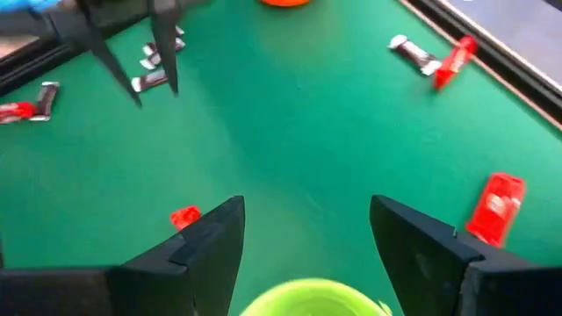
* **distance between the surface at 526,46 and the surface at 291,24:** 13.6 in.
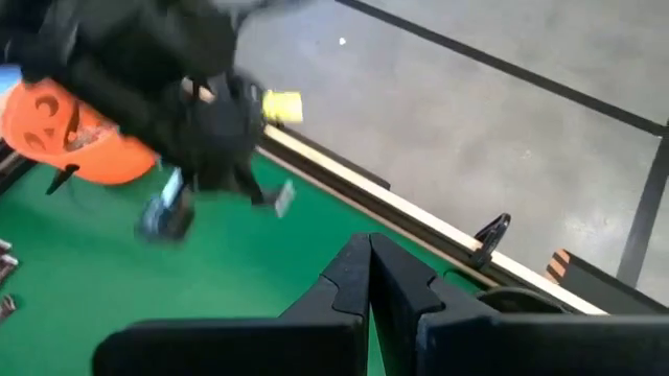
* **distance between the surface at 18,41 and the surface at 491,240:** 20.0 in.
